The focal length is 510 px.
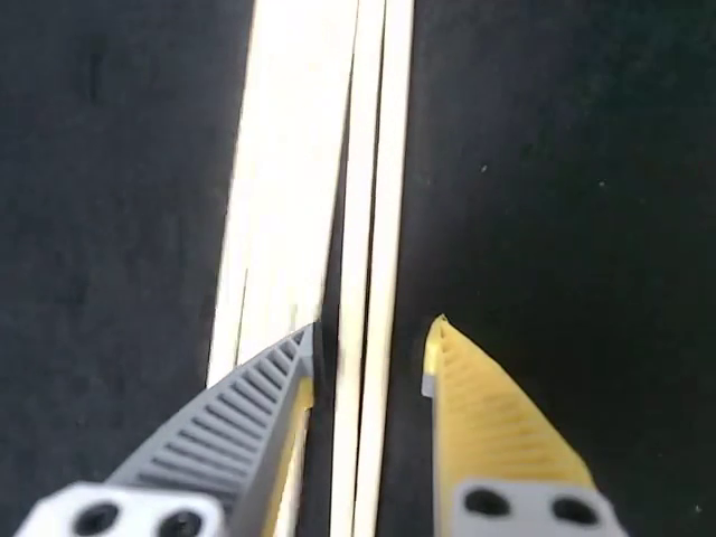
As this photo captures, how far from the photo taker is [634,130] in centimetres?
11.4

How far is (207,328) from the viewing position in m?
0.129

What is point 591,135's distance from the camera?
0.376 feet

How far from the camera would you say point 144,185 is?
0.402 ft

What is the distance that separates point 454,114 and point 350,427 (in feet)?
0.265

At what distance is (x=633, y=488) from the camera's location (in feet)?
0.431

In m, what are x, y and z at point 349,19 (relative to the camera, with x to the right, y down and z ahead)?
(0.001, -0.053, 0.112)

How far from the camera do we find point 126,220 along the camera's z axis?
0.409ft

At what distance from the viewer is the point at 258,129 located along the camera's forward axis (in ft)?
0.389

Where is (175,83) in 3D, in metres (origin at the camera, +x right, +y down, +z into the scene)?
(-0.039, -0.041, 0.117)

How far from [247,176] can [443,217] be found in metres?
0.047

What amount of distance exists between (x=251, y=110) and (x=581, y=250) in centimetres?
8.4

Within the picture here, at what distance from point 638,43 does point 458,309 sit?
7.0 cm

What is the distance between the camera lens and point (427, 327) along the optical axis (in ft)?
0.413

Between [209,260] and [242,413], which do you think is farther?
[209,260]

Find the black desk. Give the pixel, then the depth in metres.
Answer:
(559, 224), 0.119 metres
